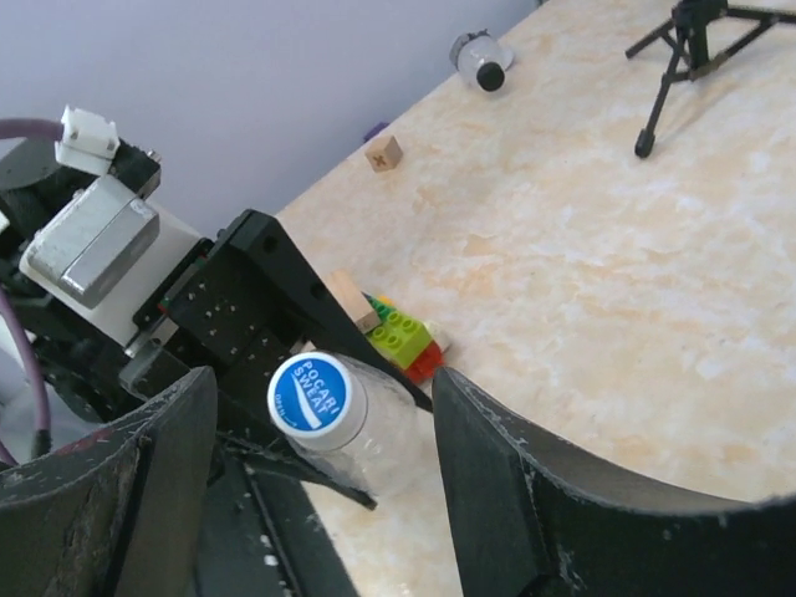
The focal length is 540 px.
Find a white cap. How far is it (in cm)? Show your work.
Location: (315, 394)
Edge pixels: (280, 365), (352, 438)
Span in the image = sqrt((352 - 280)^2 + (438 - 365)^2) = 103 px
Actual span ≈ 3.5 cm
Distance from the camera = focal length * actual span / span in the image = 540 * 3.5 / 103 = 18.3 cm
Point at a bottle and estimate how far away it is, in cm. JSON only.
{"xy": [480, 59], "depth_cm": 64.6}
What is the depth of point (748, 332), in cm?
31.4
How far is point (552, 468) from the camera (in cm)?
8.0
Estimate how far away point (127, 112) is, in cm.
66.4
